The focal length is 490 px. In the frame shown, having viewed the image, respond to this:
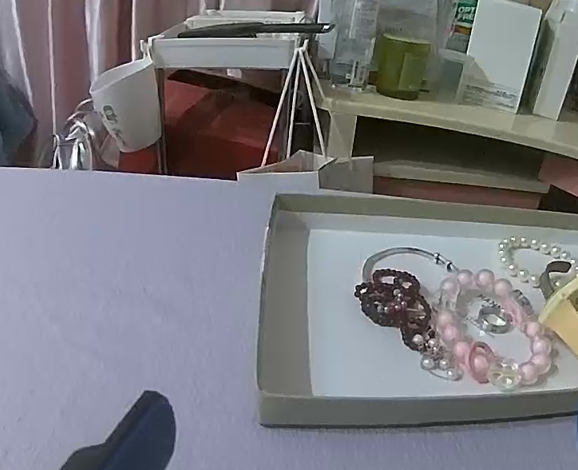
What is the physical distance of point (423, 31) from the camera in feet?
2.336

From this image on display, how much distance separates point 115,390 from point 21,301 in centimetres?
10.9

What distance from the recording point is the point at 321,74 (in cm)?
74.6

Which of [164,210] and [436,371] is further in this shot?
[164,210]

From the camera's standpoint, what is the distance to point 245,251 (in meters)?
0.348

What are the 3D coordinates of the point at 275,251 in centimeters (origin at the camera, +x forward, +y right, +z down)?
(33.3, -0.9, 1.1)

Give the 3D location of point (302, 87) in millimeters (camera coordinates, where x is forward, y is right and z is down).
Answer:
(656, 14, -202)

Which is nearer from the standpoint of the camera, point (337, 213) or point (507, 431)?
point (507, 431)

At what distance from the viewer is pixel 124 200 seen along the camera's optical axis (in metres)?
0.404

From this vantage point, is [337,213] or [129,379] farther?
[337,213]

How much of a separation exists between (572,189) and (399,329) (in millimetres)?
597

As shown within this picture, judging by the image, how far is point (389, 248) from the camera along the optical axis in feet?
1.162

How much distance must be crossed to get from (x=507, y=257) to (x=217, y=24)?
632 millimetres

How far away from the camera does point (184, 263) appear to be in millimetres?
333

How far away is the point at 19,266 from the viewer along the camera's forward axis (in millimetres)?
322

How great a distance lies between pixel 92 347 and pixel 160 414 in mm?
183

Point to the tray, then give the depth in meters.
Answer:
[285, 299], 0.299 meters

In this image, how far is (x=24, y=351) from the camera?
255 mm

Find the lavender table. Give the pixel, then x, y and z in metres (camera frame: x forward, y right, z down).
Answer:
[21,299], at (0.292, -0.181, 0.039)
